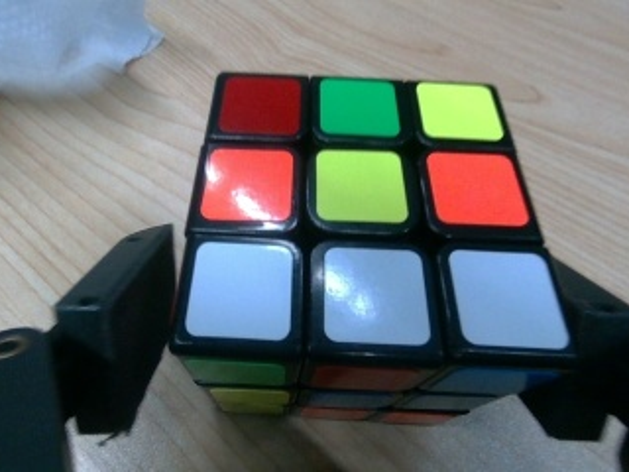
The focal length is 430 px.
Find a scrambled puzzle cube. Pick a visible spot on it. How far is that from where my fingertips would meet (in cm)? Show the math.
Where the fingertips would meet: pixel (310, 260), depth: about 11.2 cm
Scrambled puzzle cube: pixel (362, 185), depth: about 6.4 cm
Ahead = object depth - fingertip depth = 6.4 - 11.2 = -4.8 cm
Right of the fingertips: about 0.4 cm
Down from the fingertips: about -1.4 cm
Distance = sqrt(ahead^2 + right^2 + down^2) = sqrt((-4.8)^2 + 0.4^2 + (-1.4)^2) = 5.0 cm
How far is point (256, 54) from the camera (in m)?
0.175
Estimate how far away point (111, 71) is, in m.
0.170
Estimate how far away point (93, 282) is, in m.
0.066
